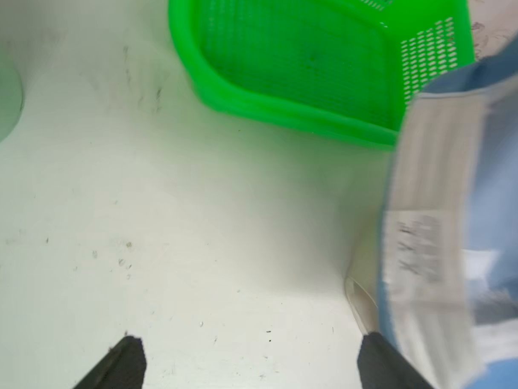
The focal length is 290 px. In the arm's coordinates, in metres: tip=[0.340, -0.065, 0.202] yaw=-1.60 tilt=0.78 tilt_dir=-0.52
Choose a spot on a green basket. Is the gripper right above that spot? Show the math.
Green basket: at (317, 23)
Going straight down, the gripper lands at: (165, 283)
Error right in the image ≈ 0.181 m
Error up in the image ≈ 0.311 m
Image right, in the arm's axes = (cos(yaw), sin(yaw)) = (cos(-1.60), sin(-1.60)) = (-0.029, -1.000)
Image up, in the arm's axes = (-sin(yaw), cos(yaw)) = (1.000, -0.029)
Move = error right × image right + error up × image up = 0.181 × (-0.029, -1.000) + 0.311 × (1.000, -0.029) = (0.306, -0.190) m
Goal = tip + move = (0.340, -0.065) + (0.306, -0.190) = (0.646, -0.255) m
Distance to move = √(0.306² + (-0.190)²) = 0.360 m
Lined up (within 0.02 m)? 0.360 ≥ 0.02, so no
